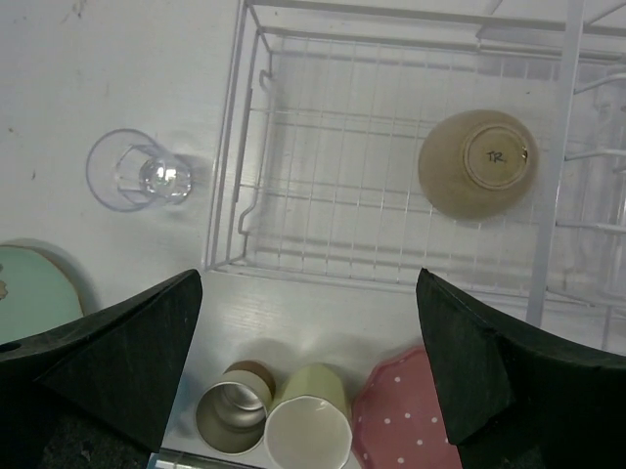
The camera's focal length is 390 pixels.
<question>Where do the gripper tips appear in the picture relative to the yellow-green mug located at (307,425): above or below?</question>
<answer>Above</answer>
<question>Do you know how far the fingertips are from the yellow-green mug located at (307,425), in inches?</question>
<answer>11.1 inches</answer>
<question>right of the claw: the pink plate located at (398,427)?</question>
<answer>Yep</answer>
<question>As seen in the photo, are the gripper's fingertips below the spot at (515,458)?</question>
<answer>Nope</answer>
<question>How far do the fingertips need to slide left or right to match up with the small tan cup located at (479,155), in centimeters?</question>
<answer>15.1 centimeters to the right</answer>
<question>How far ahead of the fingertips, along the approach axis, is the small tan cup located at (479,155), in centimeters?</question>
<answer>20.1 centimeters</answer>
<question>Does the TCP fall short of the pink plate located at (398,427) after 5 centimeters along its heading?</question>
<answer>Nope</answer>
